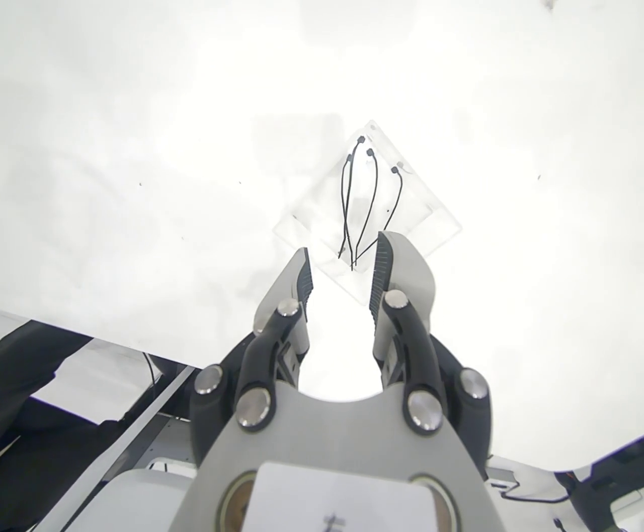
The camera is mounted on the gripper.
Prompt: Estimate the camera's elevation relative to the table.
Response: 18.2 cm

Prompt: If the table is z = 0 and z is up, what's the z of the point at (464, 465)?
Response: 15.6 cm

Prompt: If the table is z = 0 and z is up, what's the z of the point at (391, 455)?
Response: 15.5 cm

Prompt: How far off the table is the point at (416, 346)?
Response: 13.2 cm

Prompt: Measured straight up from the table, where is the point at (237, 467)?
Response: 15.7 cm

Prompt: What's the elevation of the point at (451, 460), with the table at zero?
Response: 15.5 cm

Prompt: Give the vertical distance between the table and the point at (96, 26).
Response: 0.0 cm

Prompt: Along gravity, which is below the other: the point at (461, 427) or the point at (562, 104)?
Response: the point at (562, 104)

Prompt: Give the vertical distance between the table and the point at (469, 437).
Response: 15.0 cm

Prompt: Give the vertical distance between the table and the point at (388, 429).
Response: 15.1 cm

